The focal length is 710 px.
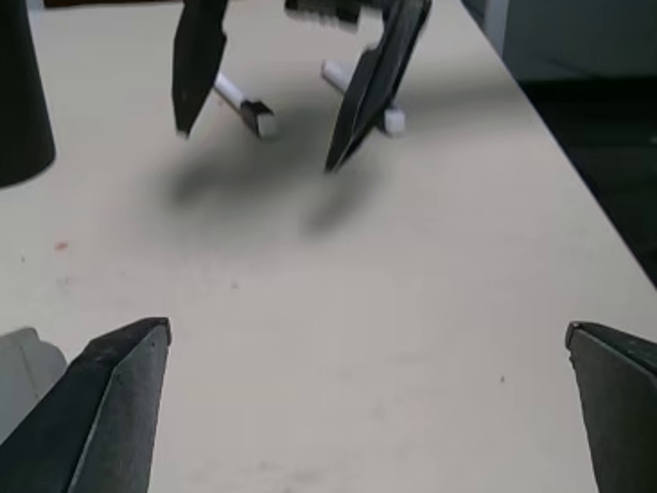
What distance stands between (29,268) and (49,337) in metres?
0.053

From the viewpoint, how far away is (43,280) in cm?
29.5

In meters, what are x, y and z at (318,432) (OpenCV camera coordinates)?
(-0.003, 0.059, 0.220)

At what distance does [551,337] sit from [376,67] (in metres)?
0.128

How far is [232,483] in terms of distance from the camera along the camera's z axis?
0.206 meters

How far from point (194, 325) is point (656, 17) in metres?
1.918

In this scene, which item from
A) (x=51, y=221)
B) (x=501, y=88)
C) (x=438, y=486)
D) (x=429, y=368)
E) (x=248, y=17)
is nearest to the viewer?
(x=438, y=486)

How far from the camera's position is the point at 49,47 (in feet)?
1.857

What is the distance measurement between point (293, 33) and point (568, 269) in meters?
0.347

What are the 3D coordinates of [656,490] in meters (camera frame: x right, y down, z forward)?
(0.042, 0.031, 0.089)

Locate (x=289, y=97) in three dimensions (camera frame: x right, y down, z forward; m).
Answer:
(-0.025, -0.095, 0.450)

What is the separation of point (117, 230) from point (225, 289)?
7.5cm

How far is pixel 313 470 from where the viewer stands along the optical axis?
0.685 feet

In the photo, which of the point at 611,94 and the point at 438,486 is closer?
the point at 438,486

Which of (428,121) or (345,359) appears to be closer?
(345,359)

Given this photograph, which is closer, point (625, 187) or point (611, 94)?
point (625, 187)

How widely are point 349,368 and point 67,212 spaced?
177mm

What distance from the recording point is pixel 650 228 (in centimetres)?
145.7

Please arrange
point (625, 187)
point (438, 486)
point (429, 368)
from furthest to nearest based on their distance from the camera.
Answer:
point (625, 187) → point (429, 368) → point (438, 486)

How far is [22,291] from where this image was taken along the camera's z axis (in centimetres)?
28.9

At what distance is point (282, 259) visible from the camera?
302 millimetres

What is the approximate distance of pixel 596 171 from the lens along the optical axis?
165.2 centimetres

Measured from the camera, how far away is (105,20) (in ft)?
2.038
